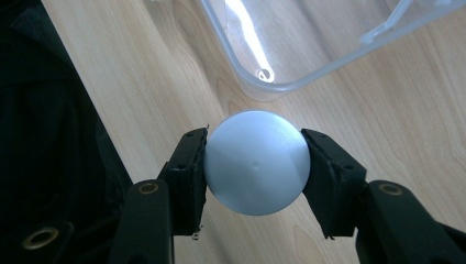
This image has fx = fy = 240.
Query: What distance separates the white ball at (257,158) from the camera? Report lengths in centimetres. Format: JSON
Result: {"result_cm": 8}
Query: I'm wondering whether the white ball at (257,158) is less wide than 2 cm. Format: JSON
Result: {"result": false}
